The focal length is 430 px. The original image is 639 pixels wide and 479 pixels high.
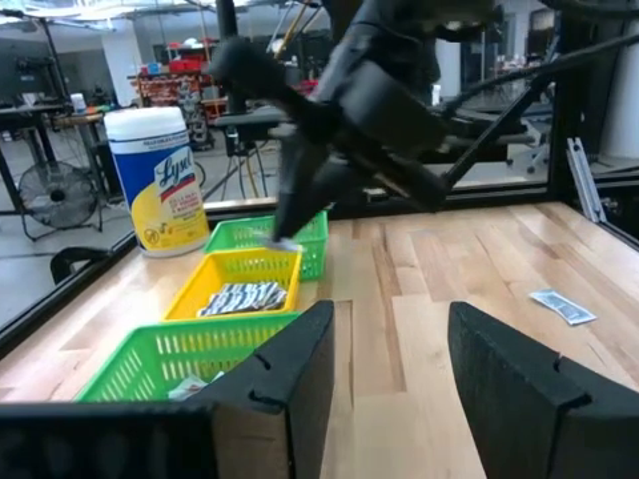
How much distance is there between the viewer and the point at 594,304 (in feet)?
1.516

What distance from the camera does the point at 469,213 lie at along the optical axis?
2.508 ft

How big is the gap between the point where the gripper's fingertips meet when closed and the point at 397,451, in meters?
0.253

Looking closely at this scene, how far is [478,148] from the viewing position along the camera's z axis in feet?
2.549

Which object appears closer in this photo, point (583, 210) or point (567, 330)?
point (567, 330)

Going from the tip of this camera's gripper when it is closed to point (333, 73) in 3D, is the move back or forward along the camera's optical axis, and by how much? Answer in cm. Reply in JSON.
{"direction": "forward", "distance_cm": 16.4}

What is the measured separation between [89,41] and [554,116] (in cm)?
459.9

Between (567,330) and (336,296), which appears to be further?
(336,296)

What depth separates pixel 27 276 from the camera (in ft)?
9.291

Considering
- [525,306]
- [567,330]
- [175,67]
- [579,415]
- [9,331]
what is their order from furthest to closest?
[175,67] → [9,331] → [525,306] → [567,330] → [579,415]

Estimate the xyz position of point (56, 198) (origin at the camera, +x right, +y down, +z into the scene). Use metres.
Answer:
(-2.059, -0.319, 3.554)

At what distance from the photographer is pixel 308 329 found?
8.7cm

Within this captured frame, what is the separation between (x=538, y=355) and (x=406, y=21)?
10.06 inches

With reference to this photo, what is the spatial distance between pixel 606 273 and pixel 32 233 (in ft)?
13.193

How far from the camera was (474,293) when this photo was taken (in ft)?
1.686

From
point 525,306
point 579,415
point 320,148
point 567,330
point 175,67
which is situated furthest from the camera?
point 175,67

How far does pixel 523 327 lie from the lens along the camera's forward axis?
439mm

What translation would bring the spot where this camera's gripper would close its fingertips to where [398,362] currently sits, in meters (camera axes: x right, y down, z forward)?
(0.058, 0.099, 0.303)

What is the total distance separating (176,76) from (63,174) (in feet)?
4.756

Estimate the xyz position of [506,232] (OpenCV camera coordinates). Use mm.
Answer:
(300, -12, 670)

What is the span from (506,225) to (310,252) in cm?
34.4

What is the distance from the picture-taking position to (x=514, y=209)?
76.0 centimetres

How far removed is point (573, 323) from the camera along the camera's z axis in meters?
0.434

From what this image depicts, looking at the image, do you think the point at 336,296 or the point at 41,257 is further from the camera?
the point at 41,257

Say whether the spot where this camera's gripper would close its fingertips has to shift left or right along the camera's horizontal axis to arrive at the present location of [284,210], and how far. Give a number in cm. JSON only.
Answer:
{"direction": "left", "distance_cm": 4.2}

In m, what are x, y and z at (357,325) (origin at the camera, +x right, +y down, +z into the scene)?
(0.043, 0.096, 0.480)

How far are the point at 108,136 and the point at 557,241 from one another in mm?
694
